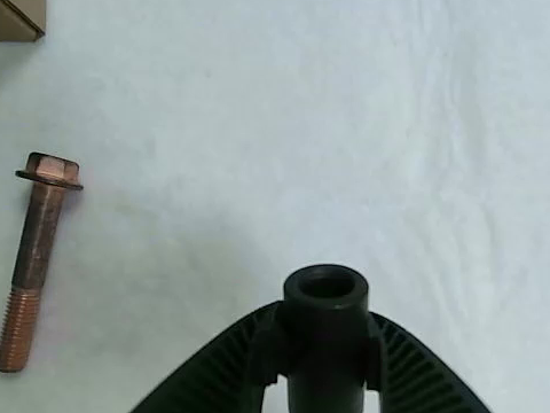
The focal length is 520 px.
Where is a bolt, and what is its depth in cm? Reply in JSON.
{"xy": [37, 260], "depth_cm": 17.6}
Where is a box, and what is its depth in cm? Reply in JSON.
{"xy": [0, 1], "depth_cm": 16.3}
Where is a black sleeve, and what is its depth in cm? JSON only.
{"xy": [325, 347], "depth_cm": 12.2}
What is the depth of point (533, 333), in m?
0.18
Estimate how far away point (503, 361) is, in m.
0.18
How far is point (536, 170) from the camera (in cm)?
18.3
